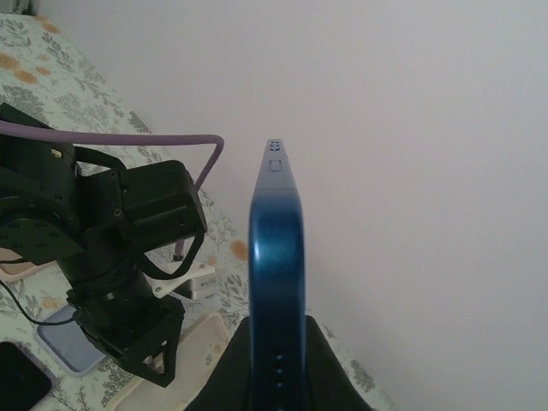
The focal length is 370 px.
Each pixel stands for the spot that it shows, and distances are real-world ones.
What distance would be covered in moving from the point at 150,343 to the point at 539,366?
1.680 ft

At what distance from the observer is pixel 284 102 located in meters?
0.550

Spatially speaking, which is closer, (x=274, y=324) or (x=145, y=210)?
(x=274, y=324)

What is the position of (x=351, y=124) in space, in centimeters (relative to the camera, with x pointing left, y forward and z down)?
(-10.8, 51.2, -11.2)

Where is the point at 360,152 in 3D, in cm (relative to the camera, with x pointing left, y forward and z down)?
(-12.2, 51.9, -7.4)

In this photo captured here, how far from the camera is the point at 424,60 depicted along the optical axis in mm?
441

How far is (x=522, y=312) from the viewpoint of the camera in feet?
1.581

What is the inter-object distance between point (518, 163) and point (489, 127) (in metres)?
0.055

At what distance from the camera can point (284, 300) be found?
62mm

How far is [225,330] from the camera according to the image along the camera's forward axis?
522 millimetres

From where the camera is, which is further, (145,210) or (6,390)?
(6,390)

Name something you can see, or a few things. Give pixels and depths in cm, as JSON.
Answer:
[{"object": "blue phone", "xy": [276, 248], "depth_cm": 6.2}]

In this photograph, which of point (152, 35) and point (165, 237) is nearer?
point (165, 237)

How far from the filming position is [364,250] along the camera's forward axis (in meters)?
0.567

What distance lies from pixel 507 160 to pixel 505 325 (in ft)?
0.761

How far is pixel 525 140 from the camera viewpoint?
418 mm

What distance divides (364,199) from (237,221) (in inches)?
9.52

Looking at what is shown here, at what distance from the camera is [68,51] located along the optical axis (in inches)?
27.55
